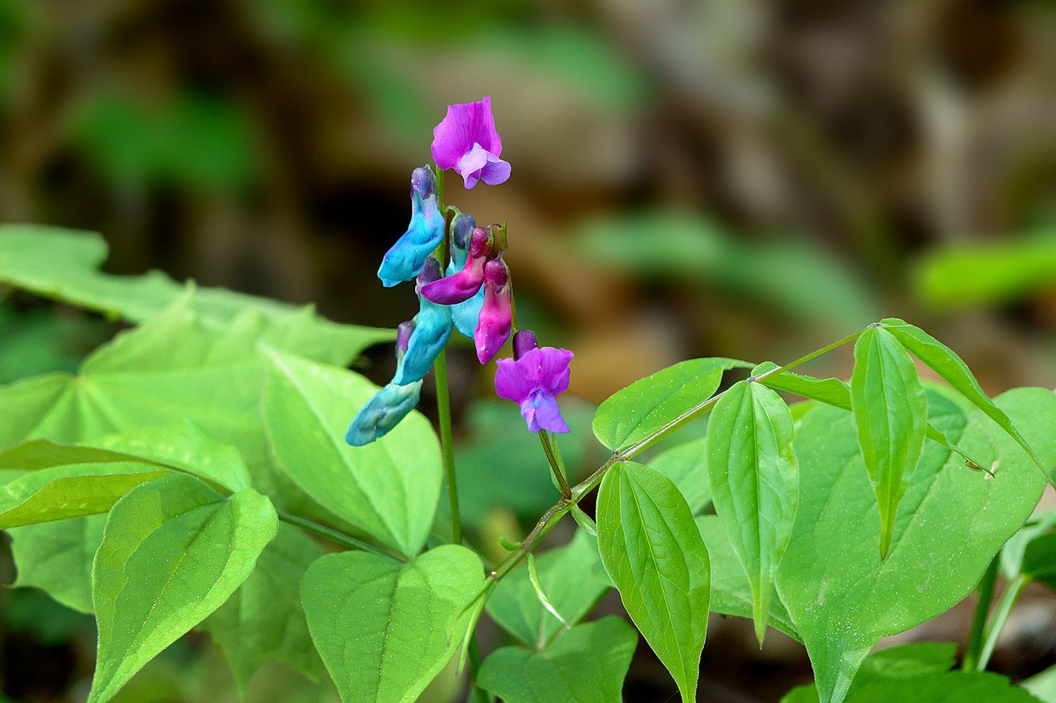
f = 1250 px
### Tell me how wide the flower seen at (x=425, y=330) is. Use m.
About 0.007 metres

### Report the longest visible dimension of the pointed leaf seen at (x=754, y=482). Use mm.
About 33 millimetres

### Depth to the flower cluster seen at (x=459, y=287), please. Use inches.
About 7.1 inches

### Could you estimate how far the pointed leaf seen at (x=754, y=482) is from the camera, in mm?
About 160 millimetres

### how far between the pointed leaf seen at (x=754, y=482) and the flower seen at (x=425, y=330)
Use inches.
About 2.2 inches

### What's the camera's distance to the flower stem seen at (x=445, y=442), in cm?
About 19.6 centimetres

